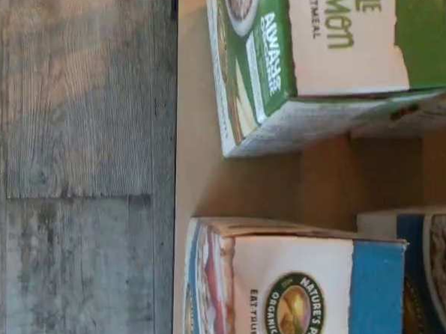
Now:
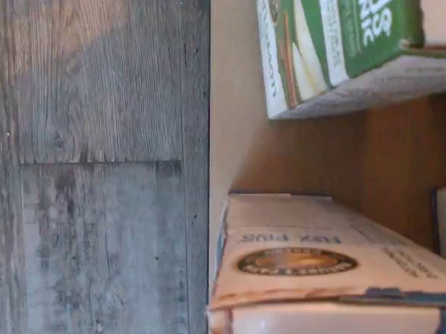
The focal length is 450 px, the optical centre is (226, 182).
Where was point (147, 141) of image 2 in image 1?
[121, 179]
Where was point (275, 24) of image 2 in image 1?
[225, 84]
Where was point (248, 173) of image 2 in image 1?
[207, 201]
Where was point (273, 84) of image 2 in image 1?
[225, 128]
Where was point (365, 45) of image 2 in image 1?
[271, 96]
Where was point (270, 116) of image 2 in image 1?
[224, 154]
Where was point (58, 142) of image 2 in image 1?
[42, 179]
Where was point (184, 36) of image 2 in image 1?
[154, 92]
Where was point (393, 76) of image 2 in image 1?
[291, 115]
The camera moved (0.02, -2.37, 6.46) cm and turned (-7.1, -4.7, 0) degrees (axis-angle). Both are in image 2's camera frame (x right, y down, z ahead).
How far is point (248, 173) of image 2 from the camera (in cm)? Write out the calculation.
Match in image 1: (207, 201)
Lens distortion: small
With the camera's turn undone = (207, 201) rotated by (7.1, 4.7, 0) degrees = (244, 145)
Shift in y = 145 - 173 = -28 px
Pixels from centre = 145 - 182 = -37 px
Depth = (focal length * move down - pixels from centre * move ahead) / shift = (450 * (-2.37) - (-37) * 6.46) / (-28) = (-1066.5 - (-239.02)) / (-28) = -827.48 / (-28) = 29.6 cm
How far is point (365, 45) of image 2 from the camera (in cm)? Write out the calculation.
Match in image 1: (271, 96)
Lens distortion: small
With the camera's turn undone = (271, 96) rotated by (7.1, 4.7, 0) degrees = (311, 35)
Shift in x = 311 - 365 = -54 px
Pixels from centre = 311 - 226 = 85 px
Depth = (focal length * move right - pixels from centre * move ahead) / shift = (450 * 0.02 - 85 * 6.46) / (-54) = (9 - 549.1) / (-54) = -540.1 / (-54) = 10.0 cm
